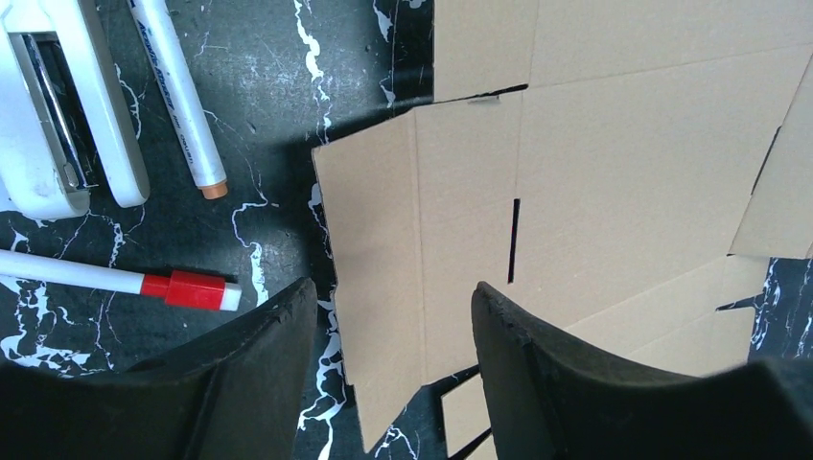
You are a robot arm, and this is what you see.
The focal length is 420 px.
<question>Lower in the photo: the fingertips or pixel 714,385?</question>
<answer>In the photo, pixel 714,385 appears lower than the fingertips.</answer>
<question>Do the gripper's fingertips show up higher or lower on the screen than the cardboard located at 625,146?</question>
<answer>The gripper's fingertips are lower in the photo.</answer>
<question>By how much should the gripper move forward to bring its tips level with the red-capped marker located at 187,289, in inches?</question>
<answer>0.7 inches ahead.</answer>
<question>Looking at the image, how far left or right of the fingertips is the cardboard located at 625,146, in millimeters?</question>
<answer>155 millimeters to the right, approximately.</answer>
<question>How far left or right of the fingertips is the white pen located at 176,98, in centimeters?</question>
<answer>It comes to 8.6 centimeters to the left.</answer>
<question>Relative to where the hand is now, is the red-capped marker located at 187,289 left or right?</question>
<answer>It's left for the red-capped marker located at 187,289.</answer>
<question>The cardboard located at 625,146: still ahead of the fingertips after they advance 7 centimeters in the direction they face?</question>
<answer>Yep</answer>
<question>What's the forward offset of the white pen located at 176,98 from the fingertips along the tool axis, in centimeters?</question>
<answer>Close to 6.4 centimeters.</answer>
